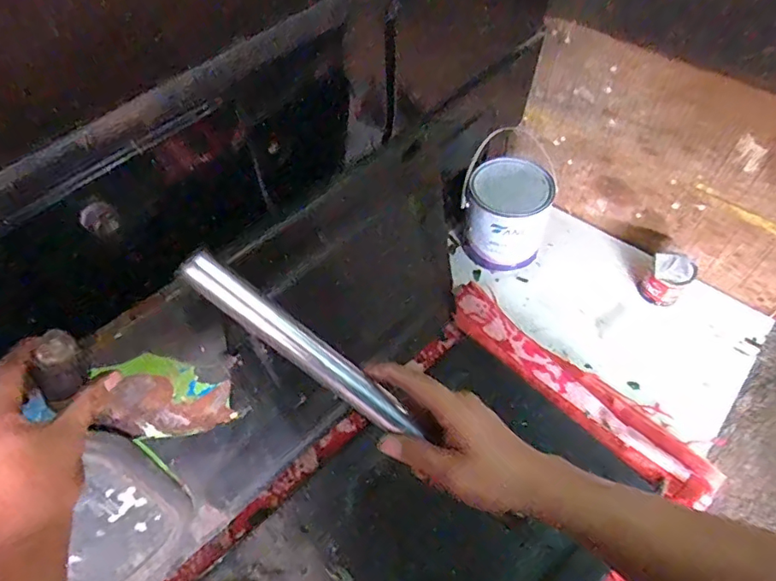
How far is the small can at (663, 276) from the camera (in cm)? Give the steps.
Opposite edges: (682, 254), (653, 304)
Actual size ~ 10.2 cm
Size in pixels = sqrt((682 - 653)**2 + (304 - 254)**2) = 58 px
Focal length ~ 520 px
Depth = focal length * actual size / size in pixels = 520 * 10.2 / 58 = 91.4 cm
